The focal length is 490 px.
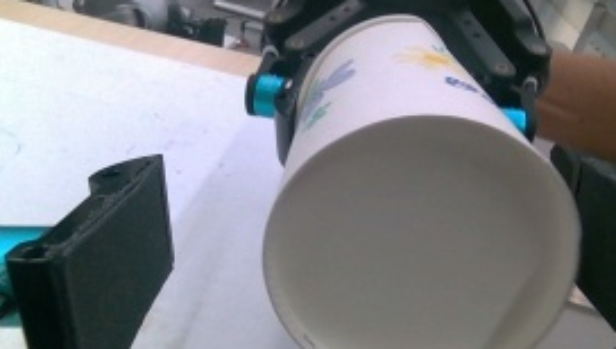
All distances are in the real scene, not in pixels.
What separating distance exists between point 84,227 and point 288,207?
1.19 inches

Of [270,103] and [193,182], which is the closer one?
[270,103]

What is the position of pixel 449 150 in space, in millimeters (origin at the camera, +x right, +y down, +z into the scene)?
(20, -3, 68)

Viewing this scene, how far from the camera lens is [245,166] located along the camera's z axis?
38.4cm

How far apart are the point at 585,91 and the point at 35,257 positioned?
1.125 ft

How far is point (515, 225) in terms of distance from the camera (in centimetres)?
7.2

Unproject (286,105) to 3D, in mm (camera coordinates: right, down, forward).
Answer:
(-7, -24, 175)

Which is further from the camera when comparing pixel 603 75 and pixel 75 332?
pixel 603 75

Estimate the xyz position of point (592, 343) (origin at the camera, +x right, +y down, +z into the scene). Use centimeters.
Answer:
(64.2, 38.1, 108.4)

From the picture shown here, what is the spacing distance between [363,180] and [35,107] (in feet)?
1.313

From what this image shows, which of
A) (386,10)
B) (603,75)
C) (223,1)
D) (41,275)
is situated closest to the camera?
(41,275)

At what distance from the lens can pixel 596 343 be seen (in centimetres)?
108.6

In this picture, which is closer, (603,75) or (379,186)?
(379,186)

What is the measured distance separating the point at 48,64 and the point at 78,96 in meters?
0.070

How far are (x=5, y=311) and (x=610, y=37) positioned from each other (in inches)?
157.85

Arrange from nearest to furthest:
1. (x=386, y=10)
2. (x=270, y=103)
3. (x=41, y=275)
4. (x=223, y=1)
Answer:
(x=41, y=275) → (x=270, y=103) → (x=386, y=10) → (x=223, y=1)

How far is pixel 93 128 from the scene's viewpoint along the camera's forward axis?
389 millimetres

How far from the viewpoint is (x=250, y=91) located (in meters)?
0.176

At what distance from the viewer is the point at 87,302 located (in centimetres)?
7.1

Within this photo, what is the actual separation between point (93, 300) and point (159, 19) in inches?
78.99

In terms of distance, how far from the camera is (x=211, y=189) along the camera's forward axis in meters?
0.353

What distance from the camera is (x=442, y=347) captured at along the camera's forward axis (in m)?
0.090

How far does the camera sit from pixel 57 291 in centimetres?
6.6
